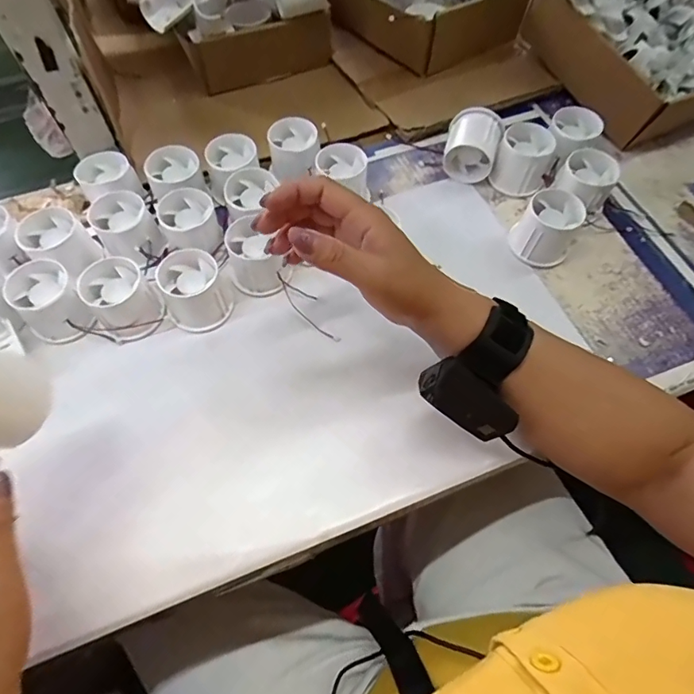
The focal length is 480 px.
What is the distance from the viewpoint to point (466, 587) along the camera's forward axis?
0.482m

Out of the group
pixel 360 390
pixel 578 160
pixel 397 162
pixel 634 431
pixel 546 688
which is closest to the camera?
pixel 546 688

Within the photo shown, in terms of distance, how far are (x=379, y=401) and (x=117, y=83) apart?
1.771ft

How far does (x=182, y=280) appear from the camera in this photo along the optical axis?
0.412 meters

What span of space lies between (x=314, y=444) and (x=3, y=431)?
21.4 cm

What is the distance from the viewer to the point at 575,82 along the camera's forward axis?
0.588 meters

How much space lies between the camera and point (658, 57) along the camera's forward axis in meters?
0.524

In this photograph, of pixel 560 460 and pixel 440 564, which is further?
pixel 440 564

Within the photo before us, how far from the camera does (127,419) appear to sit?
39.1 cm

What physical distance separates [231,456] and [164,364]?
3.94 inches

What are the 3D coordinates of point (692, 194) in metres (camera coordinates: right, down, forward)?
(0.371, -0.163, 0.512)

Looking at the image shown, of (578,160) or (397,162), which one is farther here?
(397,162)

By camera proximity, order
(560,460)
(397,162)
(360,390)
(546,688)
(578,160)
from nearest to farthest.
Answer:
(546,688) → (560,460) → (360,390) → (578,160) → (397,162)

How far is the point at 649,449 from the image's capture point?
1.055 ft

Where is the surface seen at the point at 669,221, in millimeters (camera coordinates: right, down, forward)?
(334, -129, 493)

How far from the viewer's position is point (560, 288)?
45.2 centimetres

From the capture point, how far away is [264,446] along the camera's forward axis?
0.399 m

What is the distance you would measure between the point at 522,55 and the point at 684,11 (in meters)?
0.176

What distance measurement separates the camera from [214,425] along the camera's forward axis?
0.403 meters

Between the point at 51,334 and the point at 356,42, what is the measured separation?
0.528 meters

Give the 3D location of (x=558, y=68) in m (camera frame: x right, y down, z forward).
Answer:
(0.265, -0.349, 0.597)

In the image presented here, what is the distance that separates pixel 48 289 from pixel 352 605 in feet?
2.448
